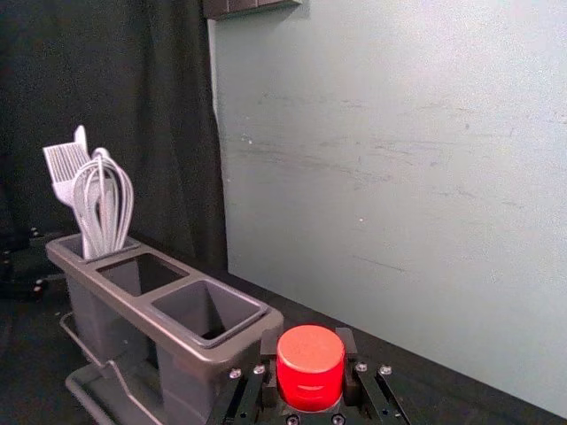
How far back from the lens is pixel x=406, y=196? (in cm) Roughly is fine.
68 centimetres, roughly.
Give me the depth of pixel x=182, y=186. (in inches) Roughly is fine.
About 38 inches from the camera.
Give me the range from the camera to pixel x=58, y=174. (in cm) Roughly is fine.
I'd estimate 29 centimetres.
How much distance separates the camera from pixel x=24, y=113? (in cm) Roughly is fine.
71 centimetres, roughly.
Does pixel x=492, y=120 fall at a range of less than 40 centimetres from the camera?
no
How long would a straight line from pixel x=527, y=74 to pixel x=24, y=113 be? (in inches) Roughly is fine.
roughly 36 inches
